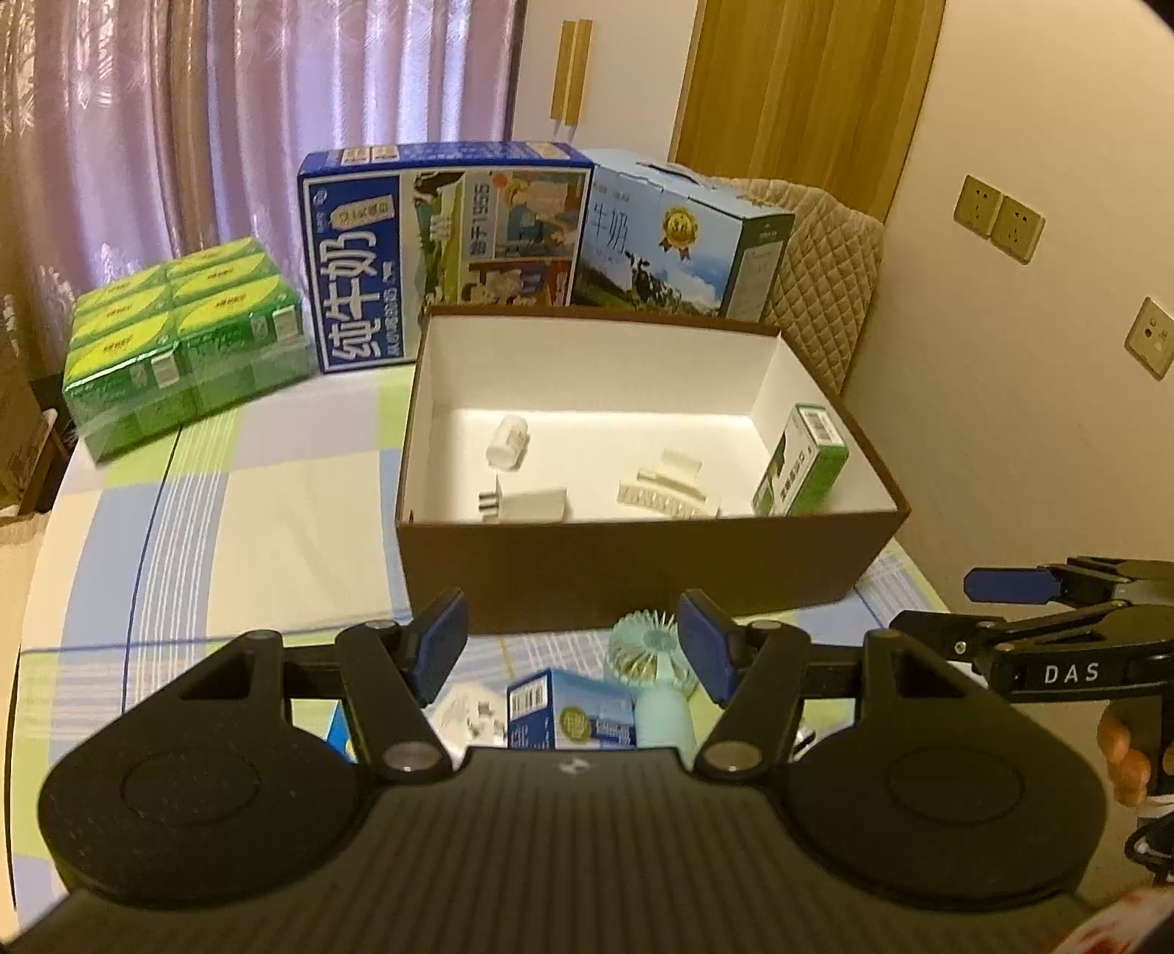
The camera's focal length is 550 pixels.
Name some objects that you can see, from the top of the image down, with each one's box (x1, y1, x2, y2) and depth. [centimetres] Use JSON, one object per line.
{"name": "blue milk carton box", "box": [299, 142, 591, 373], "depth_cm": 46.0}
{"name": "blue milk carton box", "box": [573, 148, 794, 321], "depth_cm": 56.4}
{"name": "wall power socket", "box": [954, 175, 1003, 238], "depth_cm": 65.8}
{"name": "beige quilted chair", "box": [716, 179, 883, 393], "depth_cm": 82.5}
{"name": "green tissue pack", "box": [63, 238, 310, 460], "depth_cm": 42.0}
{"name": "brown open box", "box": [395, 307, 909, 633], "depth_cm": 53.2}
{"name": "white plastic bottle", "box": [486, 415, 528, 470], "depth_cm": 46.5}
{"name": "beige plastic hair clip", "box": [617, 449, 719, 519], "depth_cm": 44.6}
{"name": "light green brush", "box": [608, 611, 697, 768], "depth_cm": 31.8}
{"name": "blue small box", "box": [507, 669, 636, 749], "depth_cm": 26.0}

